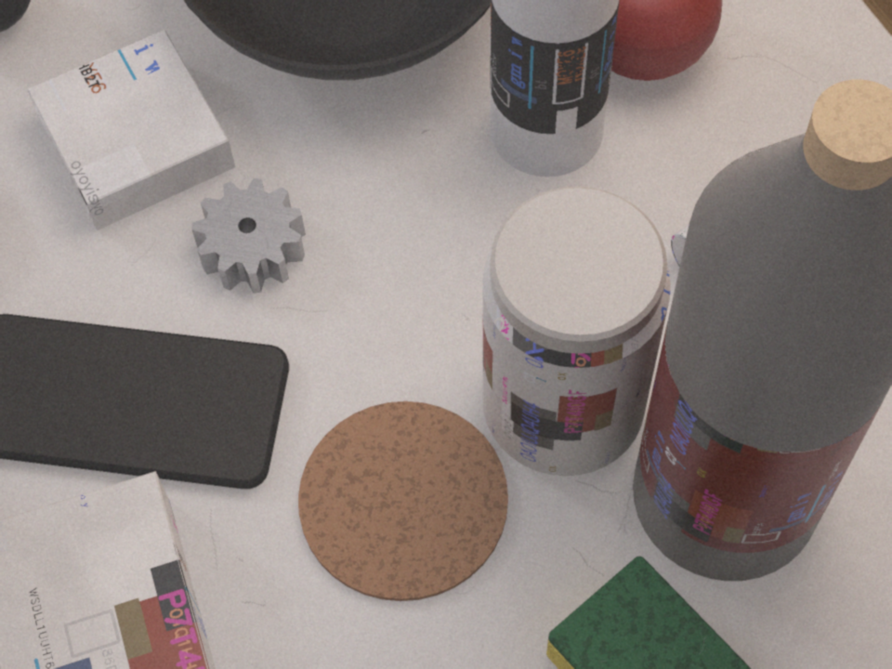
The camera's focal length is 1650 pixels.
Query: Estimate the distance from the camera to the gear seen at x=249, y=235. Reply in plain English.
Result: The gear seen at x=249, y=235 sits about 82.1 centimetres away.
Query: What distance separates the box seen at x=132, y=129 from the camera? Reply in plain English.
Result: Estimated at 84.2 centimetres.
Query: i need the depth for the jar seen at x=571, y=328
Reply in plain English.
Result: It's roughly 65.5 centimetres from the lens.
